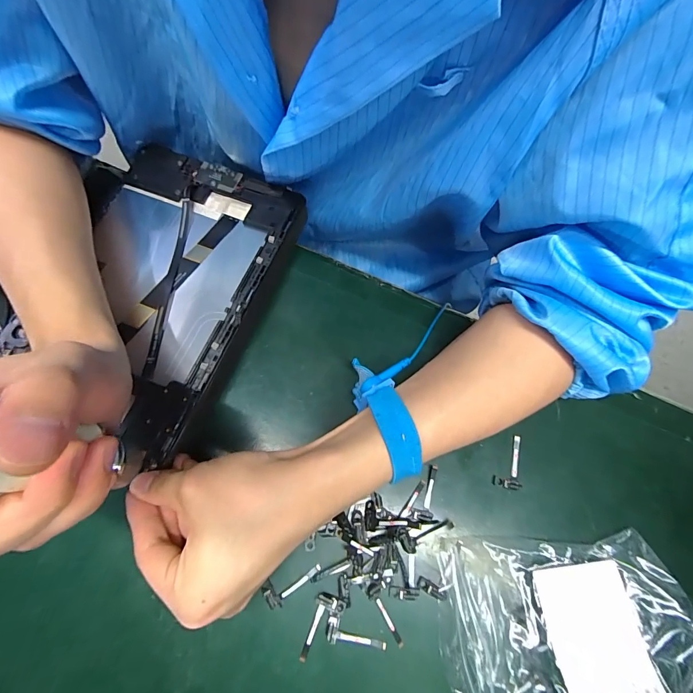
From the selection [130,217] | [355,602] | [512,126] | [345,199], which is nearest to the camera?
[512,126]

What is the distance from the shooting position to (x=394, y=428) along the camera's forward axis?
194mm

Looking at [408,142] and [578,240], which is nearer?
[578,240]

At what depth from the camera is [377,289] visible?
0.987 ft

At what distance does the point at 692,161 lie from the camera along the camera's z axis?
0.502 feet

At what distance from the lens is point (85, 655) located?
0.707ft

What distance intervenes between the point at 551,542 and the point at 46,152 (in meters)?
0.423

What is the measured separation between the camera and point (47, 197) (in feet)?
0.760

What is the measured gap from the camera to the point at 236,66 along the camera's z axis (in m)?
0.188

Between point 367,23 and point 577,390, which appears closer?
point 367,23

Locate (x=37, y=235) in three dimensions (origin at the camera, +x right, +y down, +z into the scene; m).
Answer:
(-0.181, -0.065, 0.212)

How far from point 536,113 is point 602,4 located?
35 millimetres

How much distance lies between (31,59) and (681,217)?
36.5 cm

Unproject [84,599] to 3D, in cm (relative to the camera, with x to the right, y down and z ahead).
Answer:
(-16.3, 15.8, 22.6)

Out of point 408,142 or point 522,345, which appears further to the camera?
point 408,142

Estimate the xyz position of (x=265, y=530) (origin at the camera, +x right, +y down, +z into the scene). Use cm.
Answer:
(-3.9, 8.8, 17.3)

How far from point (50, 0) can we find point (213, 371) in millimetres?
221

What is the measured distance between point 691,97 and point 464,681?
297 millimetres

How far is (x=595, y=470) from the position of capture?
250 millimetres

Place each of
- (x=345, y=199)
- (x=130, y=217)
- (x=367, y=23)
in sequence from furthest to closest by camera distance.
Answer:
1. (x=130, y=217)
2. (x=345, y=199)
3. (x=367, y=23)

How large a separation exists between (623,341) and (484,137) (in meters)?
0.139

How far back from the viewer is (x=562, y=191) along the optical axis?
0.178 metres

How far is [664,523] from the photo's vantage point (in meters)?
0.238
